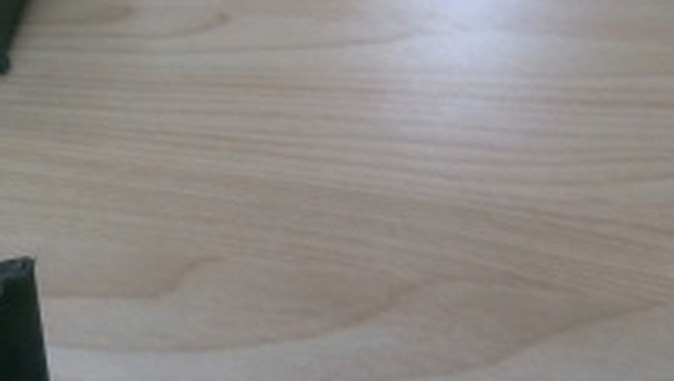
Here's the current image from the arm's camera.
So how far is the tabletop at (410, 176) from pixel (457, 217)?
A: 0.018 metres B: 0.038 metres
A
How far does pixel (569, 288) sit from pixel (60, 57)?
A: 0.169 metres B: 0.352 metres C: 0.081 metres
A
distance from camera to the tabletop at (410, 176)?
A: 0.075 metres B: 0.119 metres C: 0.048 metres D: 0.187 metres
D
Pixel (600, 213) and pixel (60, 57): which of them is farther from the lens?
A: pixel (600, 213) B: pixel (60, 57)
B
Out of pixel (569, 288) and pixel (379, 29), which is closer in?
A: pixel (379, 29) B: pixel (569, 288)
B
